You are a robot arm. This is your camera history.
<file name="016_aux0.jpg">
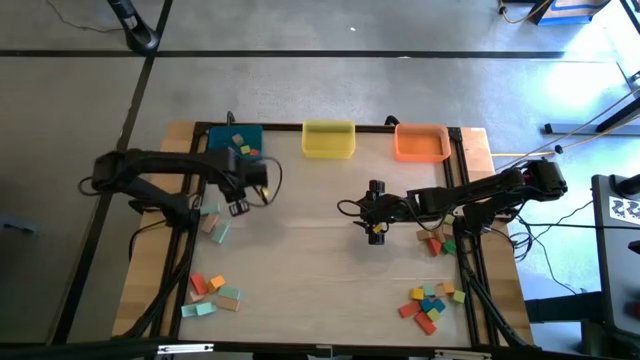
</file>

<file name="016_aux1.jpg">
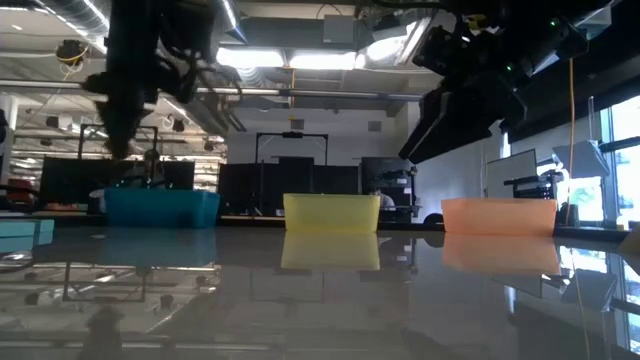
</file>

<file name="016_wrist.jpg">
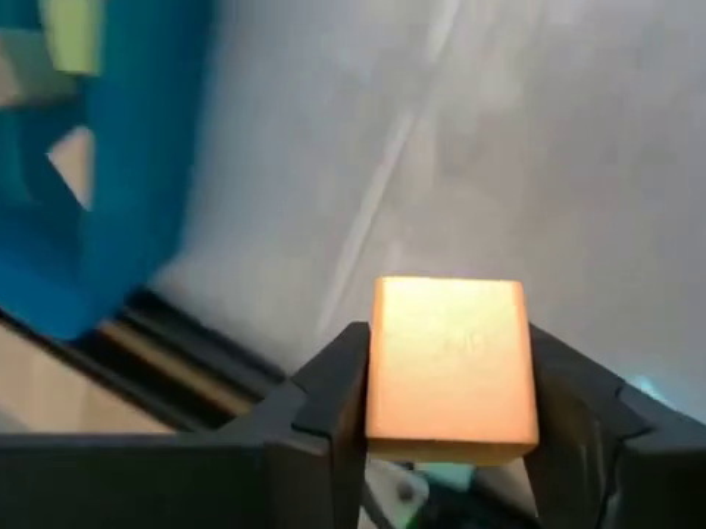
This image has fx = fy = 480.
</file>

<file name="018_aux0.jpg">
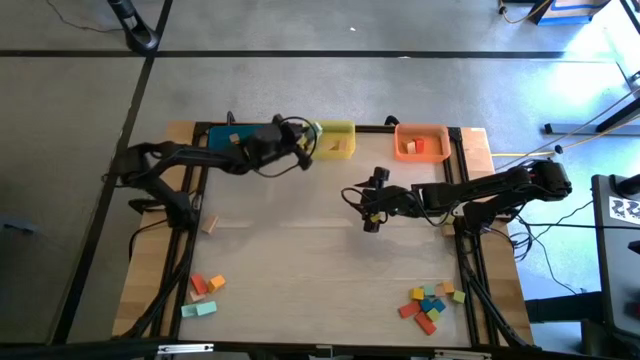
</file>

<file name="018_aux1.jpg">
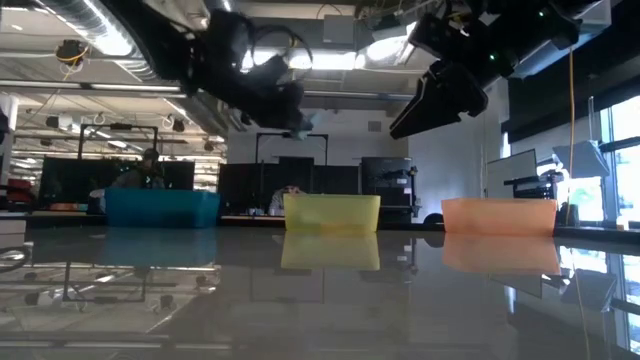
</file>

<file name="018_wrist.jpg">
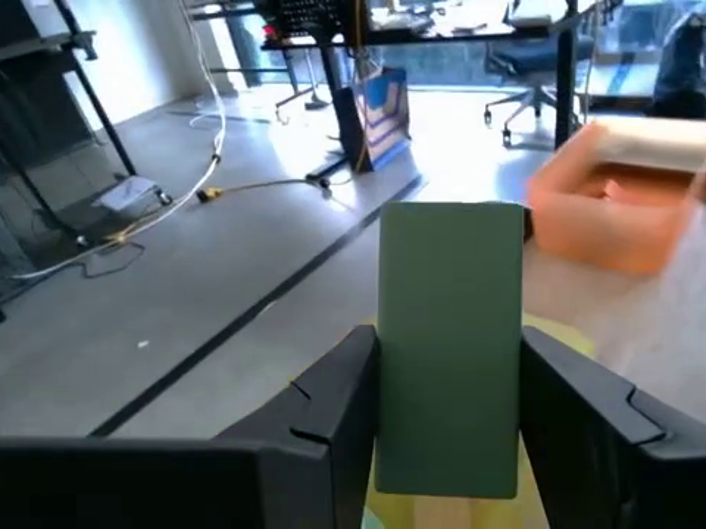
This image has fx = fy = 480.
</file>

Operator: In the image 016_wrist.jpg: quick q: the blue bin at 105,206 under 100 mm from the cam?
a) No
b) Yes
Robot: a
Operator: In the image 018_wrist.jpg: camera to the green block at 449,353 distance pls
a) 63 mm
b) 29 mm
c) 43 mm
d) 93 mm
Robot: d
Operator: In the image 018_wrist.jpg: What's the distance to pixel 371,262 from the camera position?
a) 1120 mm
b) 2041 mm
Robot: b
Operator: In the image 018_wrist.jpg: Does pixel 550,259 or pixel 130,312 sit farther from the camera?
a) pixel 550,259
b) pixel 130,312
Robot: b
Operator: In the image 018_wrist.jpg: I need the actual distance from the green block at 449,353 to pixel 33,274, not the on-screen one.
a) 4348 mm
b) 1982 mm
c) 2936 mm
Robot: c
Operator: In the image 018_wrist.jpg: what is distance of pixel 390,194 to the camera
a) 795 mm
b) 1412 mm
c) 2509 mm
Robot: c
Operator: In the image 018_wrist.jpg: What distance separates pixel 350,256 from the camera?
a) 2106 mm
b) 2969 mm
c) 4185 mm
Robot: a
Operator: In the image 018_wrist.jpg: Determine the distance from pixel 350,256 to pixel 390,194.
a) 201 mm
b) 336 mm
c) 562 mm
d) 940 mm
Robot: c
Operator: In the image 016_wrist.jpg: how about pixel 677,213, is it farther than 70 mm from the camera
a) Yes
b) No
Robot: a
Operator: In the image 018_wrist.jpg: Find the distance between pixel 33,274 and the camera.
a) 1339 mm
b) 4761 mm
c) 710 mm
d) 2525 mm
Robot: d
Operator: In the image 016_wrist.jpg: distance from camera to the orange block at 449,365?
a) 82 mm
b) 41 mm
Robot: a
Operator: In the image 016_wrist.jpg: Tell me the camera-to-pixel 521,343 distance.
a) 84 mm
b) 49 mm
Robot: a
